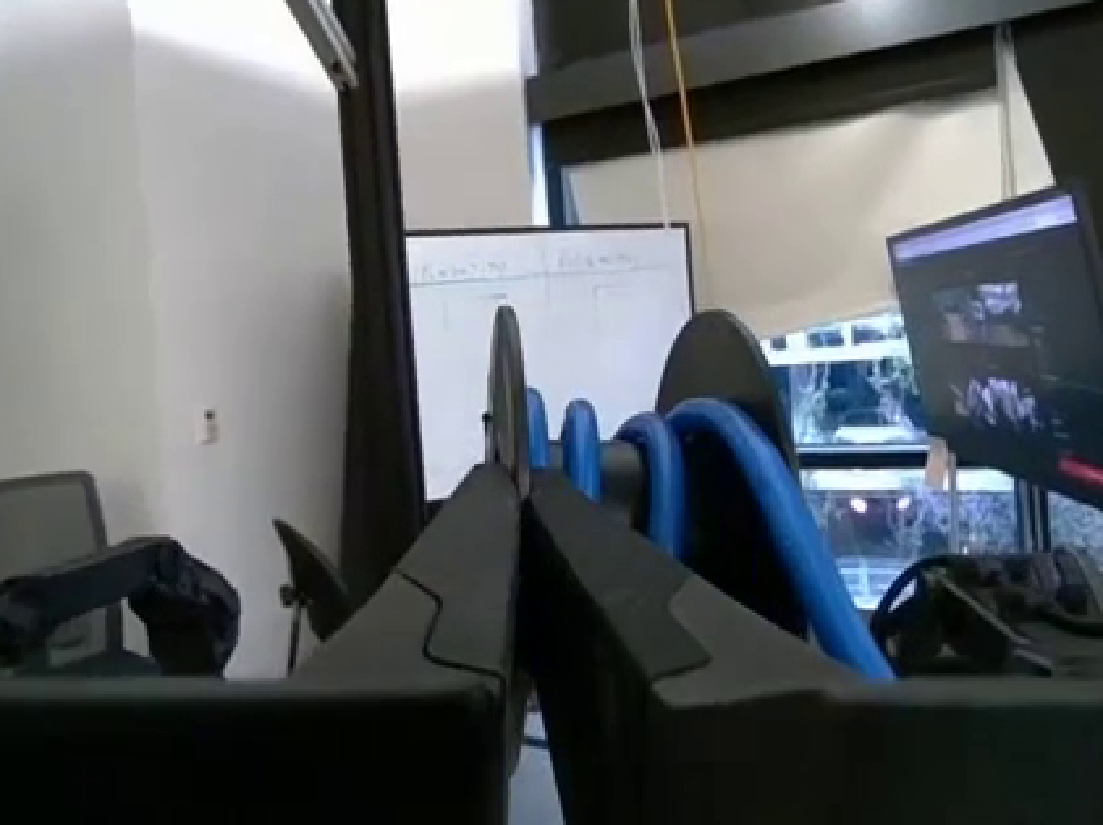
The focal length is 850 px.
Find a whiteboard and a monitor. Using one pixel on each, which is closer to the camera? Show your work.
Whiteboard: pixel (593, 284), depth ≈ 318.8 cm
Monitor: pixel (1012, 326), depth ≈ 93.7 cm
Compare the depths: 93.7 < 318.8
Closer: monitor
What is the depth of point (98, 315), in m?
2.90
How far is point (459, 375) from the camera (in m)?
2.96
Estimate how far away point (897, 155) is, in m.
3.05
